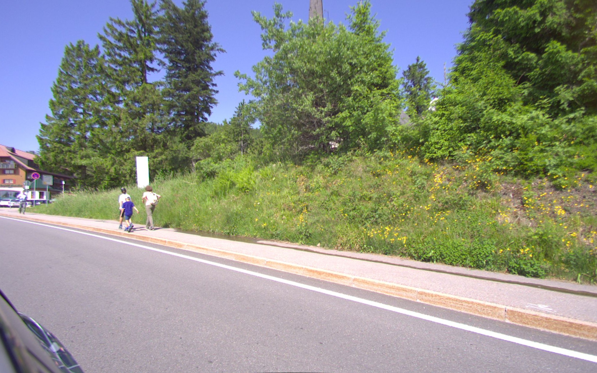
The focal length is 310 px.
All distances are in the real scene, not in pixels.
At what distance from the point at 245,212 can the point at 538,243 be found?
329 inches

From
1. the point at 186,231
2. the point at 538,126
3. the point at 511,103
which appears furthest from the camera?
the point at 186,231

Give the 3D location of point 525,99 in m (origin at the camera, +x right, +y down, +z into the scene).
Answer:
(6.37, -2.32, 8.56)

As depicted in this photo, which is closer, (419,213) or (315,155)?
(419,213)

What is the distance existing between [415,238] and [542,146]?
3.77 metres

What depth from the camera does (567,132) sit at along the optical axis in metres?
7.57

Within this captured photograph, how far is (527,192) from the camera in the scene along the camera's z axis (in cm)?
683

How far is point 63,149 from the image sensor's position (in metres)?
34.1

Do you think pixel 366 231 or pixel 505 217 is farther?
pixel 366 231

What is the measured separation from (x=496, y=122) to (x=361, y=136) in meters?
4.18

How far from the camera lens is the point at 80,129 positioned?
35073 millimetres

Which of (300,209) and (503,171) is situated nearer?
(503,171)

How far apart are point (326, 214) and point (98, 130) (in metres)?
32.9

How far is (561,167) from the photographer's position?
686cm

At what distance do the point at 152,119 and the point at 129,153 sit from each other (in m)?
4.14

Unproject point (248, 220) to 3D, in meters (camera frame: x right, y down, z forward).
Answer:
(-1.53, 1.15, 10.56)

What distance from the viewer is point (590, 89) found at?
25.6 ft

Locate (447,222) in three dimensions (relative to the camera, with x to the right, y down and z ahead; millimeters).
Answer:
(3441, 807, 6958)

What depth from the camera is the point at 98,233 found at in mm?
11888

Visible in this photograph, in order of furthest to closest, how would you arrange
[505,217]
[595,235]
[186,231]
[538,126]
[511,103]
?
[186,231] > [511,103] > [538,126] > [505,217] > [595,235]

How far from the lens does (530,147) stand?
24.5 ft

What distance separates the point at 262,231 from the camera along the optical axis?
9885 millimetres

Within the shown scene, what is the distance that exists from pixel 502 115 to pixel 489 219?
2891mm
